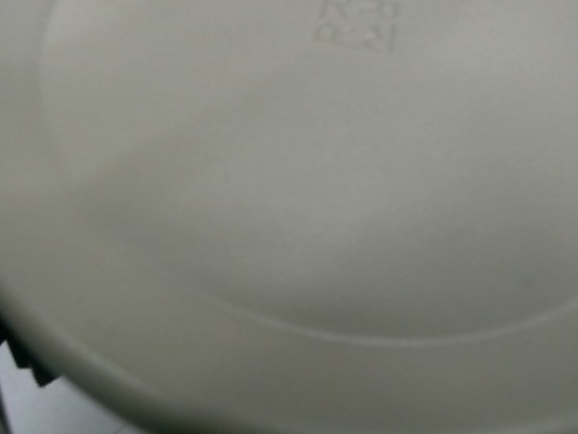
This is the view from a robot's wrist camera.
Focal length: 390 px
Camera distance of the spot at (x=49, y=393)? No need to be exact. Don't use digits.
Twelve centimetres.
I'd like the distance from the camera to the spot at (x=26, y=395). No need to be exact. Don't use digits.
Twelve centimetres.
Looking at this photo, what's the depth of the spot at (x=33, y=402)? No need to be exact. Don't use digits.
Twelve centimetres.
How far away from the viewer does the spot at (x=74, y=398) sit? No need to be exact. Don't use digits.
Twelve centimetres.
